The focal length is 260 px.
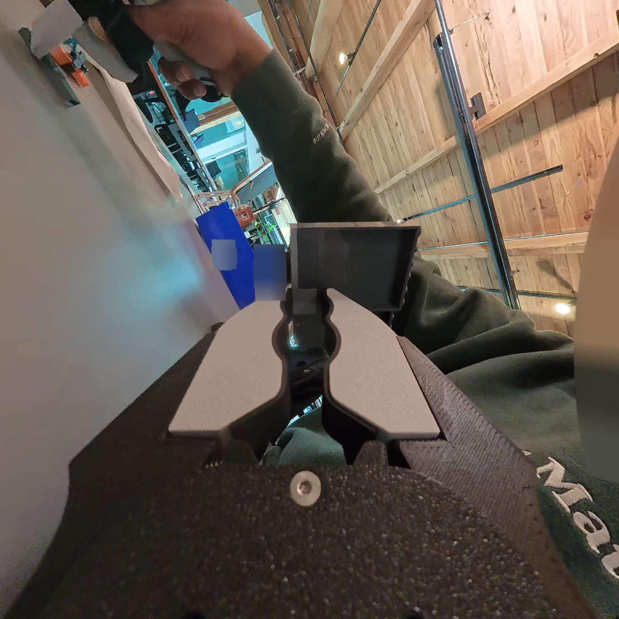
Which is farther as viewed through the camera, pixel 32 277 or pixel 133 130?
pixel 133 130

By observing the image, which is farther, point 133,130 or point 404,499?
point 133,130

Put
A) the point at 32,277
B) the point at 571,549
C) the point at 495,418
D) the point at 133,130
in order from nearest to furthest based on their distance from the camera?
the point at 32,277 < the point at 571,549 < the point at 495,418 < the point at 133,130

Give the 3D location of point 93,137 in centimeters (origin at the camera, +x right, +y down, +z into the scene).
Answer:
(-21.4, -17.1, 25.7)

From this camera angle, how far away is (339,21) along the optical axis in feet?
12.459

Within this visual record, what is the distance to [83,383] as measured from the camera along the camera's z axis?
11.0cm

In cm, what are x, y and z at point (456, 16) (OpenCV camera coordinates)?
(134.1, -267.8, 237.7)

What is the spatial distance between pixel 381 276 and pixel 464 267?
4.250 m

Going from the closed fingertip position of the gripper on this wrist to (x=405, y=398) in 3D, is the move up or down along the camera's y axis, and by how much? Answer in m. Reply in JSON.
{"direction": "down", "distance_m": 0.034}

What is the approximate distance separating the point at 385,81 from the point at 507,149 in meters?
2.057

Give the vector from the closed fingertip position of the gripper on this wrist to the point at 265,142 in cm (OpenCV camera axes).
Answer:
(-5.0, -18.5, 15.9)

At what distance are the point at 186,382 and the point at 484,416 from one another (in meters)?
0.081

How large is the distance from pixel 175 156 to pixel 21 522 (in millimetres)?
4725

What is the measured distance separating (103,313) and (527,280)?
381.6 centimetres

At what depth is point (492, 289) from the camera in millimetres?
3430

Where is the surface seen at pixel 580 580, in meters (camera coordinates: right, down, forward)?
(0.157, 0.157, 0.150)

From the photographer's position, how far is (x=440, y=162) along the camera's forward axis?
3.283m

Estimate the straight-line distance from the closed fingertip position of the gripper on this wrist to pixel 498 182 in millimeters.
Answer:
3482

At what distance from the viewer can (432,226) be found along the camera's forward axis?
12.955ft

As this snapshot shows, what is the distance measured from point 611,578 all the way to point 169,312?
34.2cm

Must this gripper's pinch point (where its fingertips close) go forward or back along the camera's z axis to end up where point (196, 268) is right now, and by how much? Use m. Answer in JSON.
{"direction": "forward", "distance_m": 0.273}

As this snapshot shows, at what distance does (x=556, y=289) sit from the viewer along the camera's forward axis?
268.7 cm

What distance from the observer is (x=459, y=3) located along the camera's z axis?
230.5 centimetres

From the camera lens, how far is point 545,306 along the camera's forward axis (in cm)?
285.9

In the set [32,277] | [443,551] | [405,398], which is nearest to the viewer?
[443,551]

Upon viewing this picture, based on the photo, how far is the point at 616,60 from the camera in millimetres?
1649
